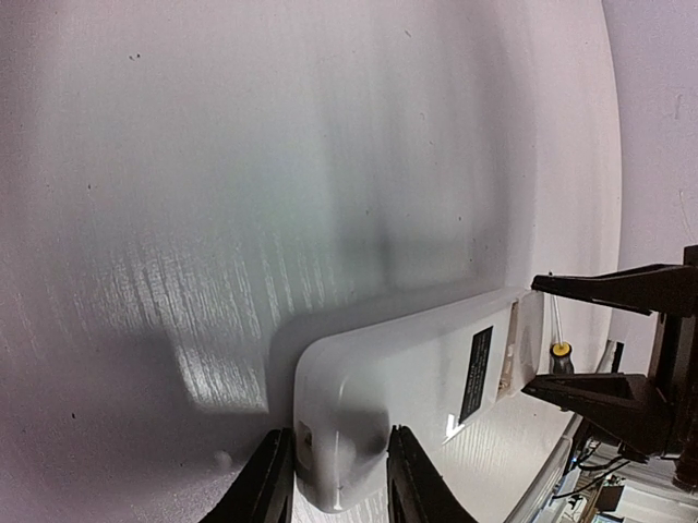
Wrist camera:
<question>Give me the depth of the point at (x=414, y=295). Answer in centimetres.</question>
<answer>12.7 centimetres.</answer>
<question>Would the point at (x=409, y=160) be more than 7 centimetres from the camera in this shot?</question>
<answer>Yes.</answer>
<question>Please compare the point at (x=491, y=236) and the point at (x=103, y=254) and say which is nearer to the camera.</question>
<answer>The point at (x=103, y=254).</answer>
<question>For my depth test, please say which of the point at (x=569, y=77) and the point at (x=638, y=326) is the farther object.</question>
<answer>The point at (x=638, y=326).</answer>
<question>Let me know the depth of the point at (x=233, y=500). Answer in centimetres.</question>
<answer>5.9 centimetres.</answer>
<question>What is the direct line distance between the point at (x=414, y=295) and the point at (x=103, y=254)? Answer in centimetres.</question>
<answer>9.8 centimetres.</answer>
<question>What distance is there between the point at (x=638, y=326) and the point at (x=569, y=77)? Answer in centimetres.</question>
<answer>55.2 centimetres.</answer>
